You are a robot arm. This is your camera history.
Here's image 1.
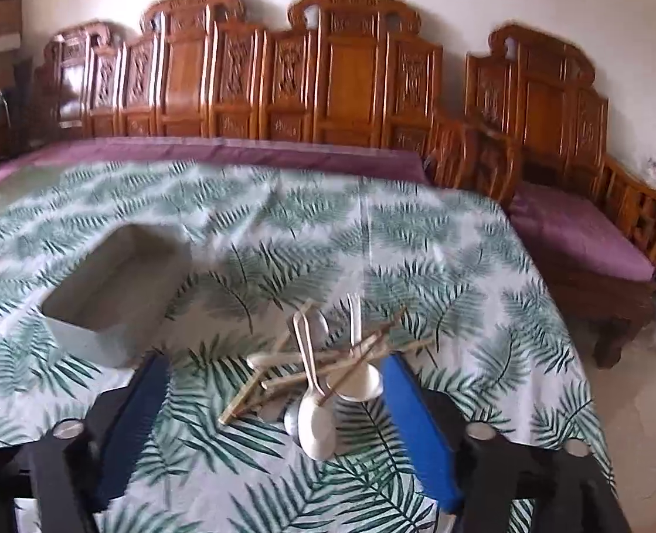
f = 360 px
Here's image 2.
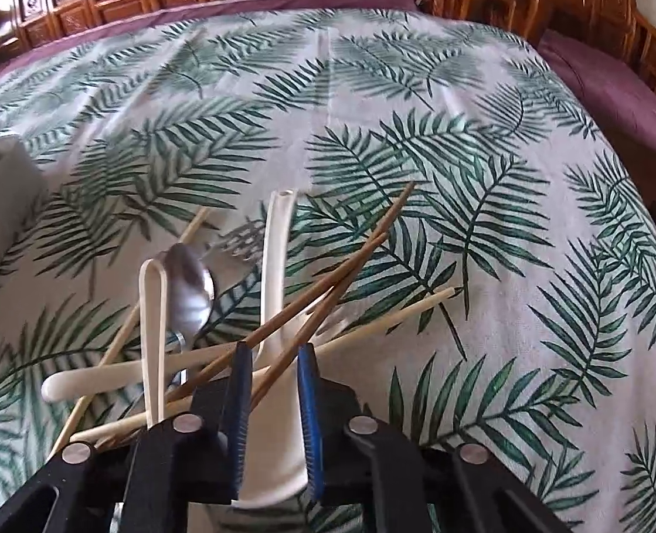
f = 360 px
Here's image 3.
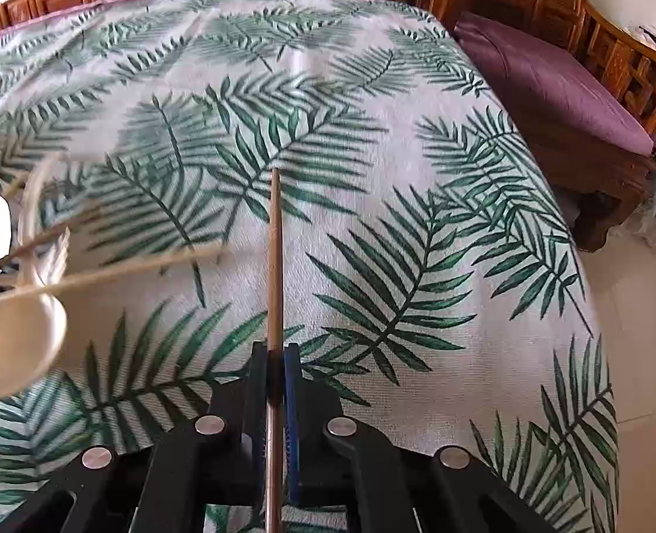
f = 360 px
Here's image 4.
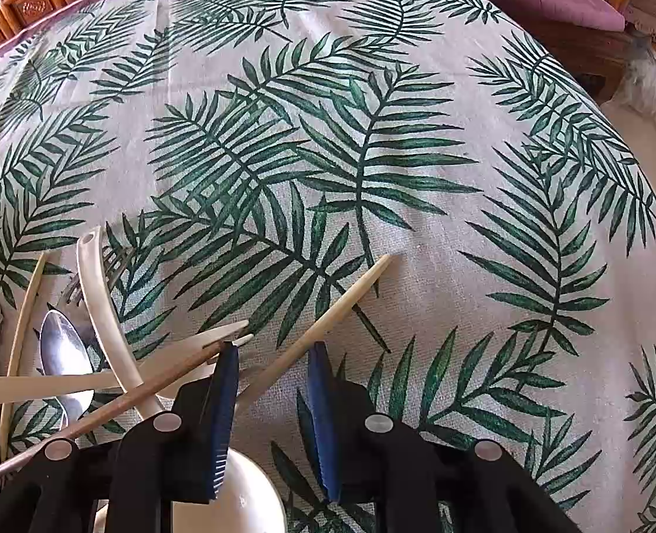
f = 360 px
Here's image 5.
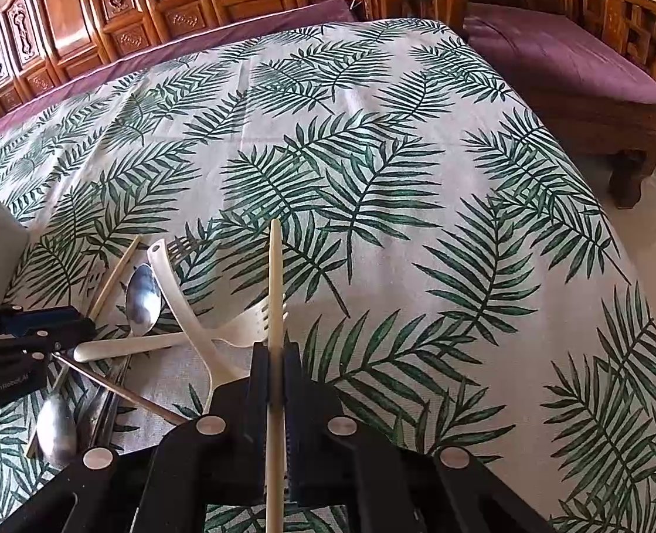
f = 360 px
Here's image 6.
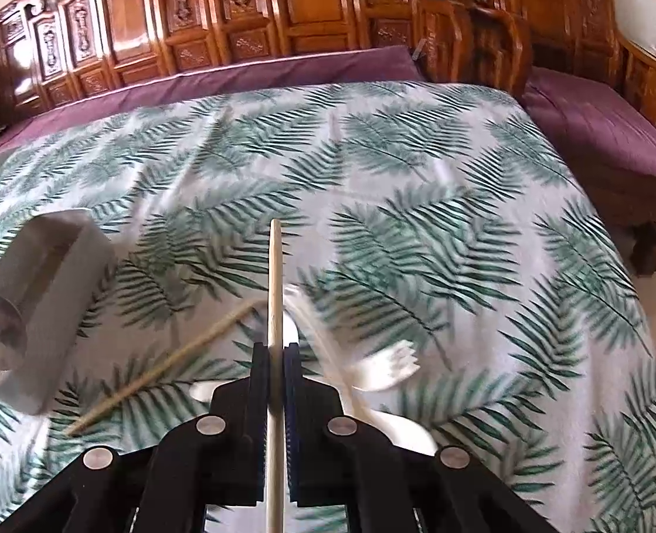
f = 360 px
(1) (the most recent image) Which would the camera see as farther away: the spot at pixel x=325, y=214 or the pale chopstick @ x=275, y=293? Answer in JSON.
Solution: {"result": "spot at pixel x=325, y=214"}
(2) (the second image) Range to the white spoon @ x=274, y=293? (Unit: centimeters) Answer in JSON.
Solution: {"result_cm": 16.2}
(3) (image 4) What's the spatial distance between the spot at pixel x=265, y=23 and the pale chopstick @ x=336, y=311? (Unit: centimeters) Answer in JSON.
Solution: {"result_cm": 22.8}
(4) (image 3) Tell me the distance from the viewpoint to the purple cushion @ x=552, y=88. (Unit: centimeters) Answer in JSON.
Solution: {"result_cm": 56.8}
